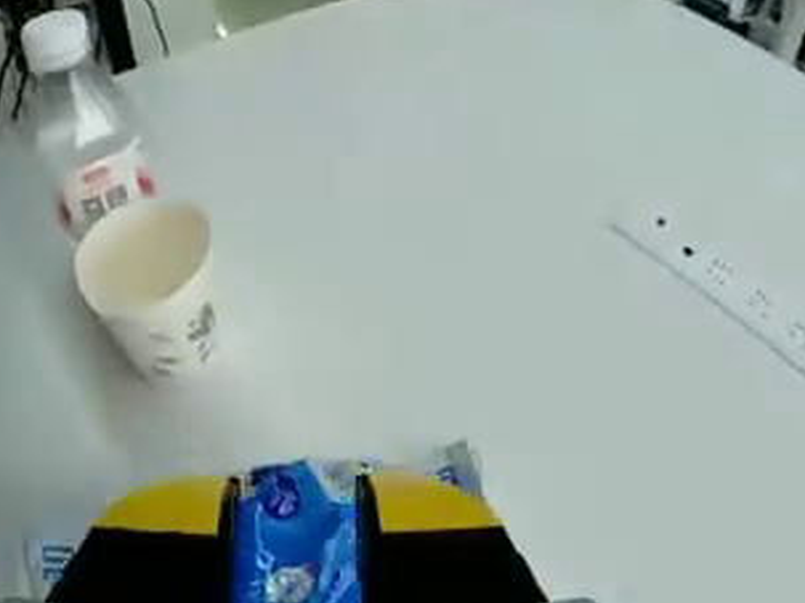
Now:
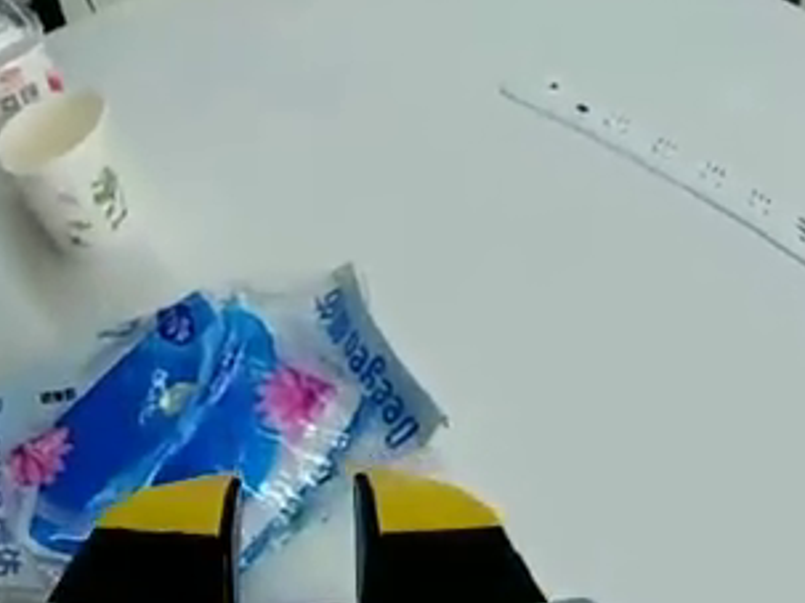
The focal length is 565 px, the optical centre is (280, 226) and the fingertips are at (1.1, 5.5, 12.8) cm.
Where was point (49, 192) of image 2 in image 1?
[139, 331]
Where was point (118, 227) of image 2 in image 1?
[208, 357]
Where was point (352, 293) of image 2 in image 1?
[468, 482]
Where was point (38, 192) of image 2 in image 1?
[127, 331]
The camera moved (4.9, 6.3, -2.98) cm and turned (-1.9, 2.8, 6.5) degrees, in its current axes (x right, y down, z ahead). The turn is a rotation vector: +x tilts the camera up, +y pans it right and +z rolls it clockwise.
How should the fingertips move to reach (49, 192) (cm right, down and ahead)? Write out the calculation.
Same point in image 1: (139, 331)
Lens distortion: small
Corrected for the turn = (139, 331) rotated by (1.9, -2.8, -6.5) degrees = (122, 330)
Disparity in y = 330 - 192 = 138 px
Pixels from centre = 330 - 226 = 104 px
Depth = (focal length * move down - pixels from centre * move ahead) / disparity = (565 * 6.3 - 104 * (-2.98)) / 138 = (3559.5 - (-309.92)) / 138 = 3869.42 / 138 = 28.0 cm
Right of the camera ≈ -12.2 cm
Down from the camera ≈ -1.8 cm
From the fingertips = (right, down, depth) - fingertips = (-12.2, -1.8, 28.0) - (1.1, 5.5, 12.8) = (-13.3, -7.3, 15.2) cm
Would closing now pinch that exact spot? no
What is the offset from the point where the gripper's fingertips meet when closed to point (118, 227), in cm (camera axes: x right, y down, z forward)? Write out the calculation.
Same point in image 1: (208, 357)
Lens distortion: small
Corrected for the turn = (208, 357) rotated by (1.9, -2.8, -6.5) degrees = (195, 347)
Disparity in y = 347 - 227 = 120 px
Pixels from centre = 347 - 226 = 121 px
Depth = (focal length * move down - pixels from centre * move ahead) / disparity = (565 * 6.3 - 121 * (-2.98)) / 120 = (3559.5 - (-360.58)) / 120 = 3920.08 / 120 = 32.7 cm
Right of the camera ≈ -9.6 cm
Down from the camera ≈ 0.0 cm
From the fingertips = (right, down, depth) - fingertips = (-9.6, 0.0, 32.7) - (1.1, 5.5, 12.8) = (-10.7, -5.5, 19.9) cm
Would closing now pinch that exact spot? no
